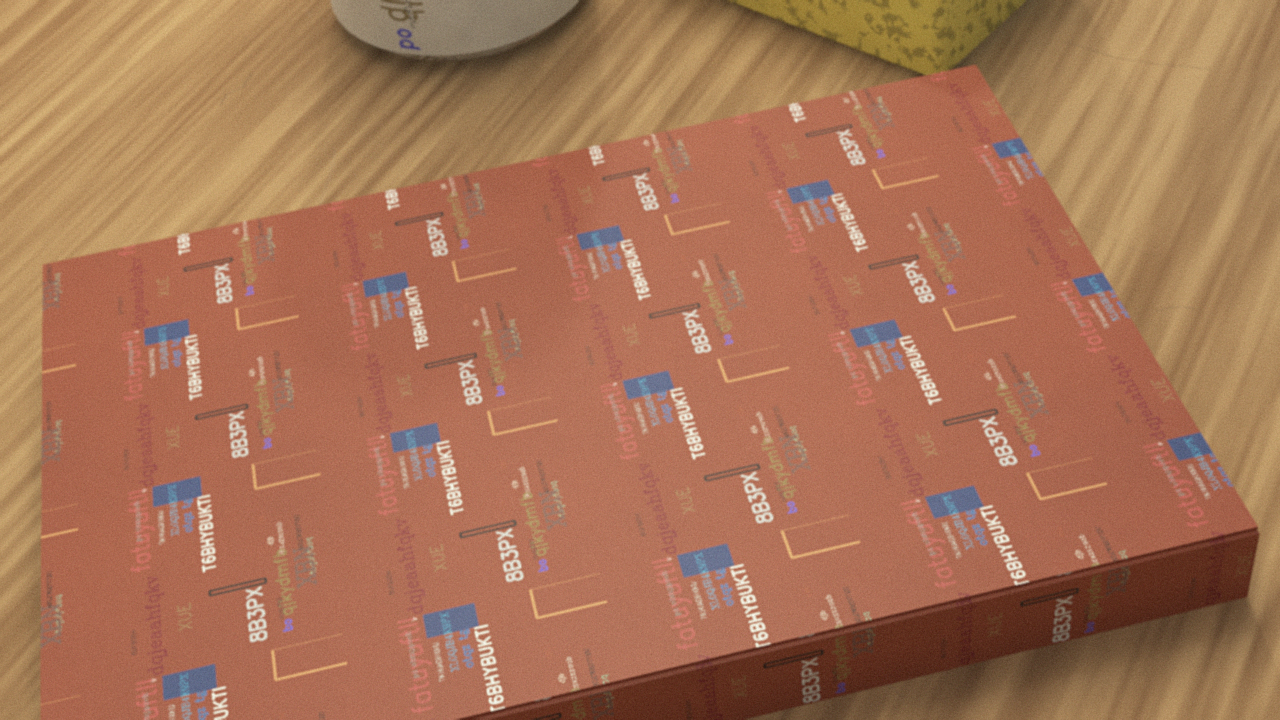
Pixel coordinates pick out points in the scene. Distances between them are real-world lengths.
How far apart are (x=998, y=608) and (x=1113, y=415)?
0.177ft

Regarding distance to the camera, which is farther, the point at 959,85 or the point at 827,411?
the point at 959,85

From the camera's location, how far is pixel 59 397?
43.7cm

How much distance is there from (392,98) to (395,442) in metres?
0.156

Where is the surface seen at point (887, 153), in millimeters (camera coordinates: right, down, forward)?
(60, -50, 471)

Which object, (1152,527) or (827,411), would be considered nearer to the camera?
(1152,527)

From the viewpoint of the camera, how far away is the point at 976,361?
417 mm

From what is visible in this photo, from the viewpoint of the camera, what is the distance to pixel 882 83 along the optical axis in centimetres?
52.6

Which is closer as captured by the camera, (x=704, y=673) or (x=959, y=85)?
(x=704, y=673)

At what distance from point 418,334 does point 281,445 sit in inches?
1.66

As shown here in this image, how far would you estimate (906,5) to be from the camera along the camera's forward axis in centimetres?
51.3

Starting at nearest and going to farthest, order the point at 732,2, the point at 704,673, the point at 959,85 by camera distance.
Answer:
the point at 704,673 < the point at 959,85 < the point at 732,2

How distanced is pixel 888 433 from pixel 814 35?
176 mm

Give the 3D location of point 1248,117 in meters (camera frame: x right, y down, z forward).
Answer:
(0.157, -0.063, 0.501)

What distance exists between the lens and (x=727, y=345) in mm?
428

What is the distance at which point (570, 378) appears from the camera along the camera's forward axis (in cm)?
42.6

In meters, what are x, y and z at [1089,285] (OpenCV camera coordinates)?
(0.100, -0.017, 0.431)

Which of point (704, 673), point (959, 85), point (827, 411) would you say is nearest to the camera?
point (704, 673)

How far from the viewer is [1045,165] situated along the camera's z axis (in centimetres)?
49.4

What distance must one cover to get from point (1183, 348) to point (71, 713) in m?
0.254

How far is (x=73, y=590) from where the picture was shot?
39.5 cm

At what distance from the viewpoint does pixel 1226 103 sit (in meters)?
0.505

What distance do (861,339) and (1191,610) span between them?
0.090 meters
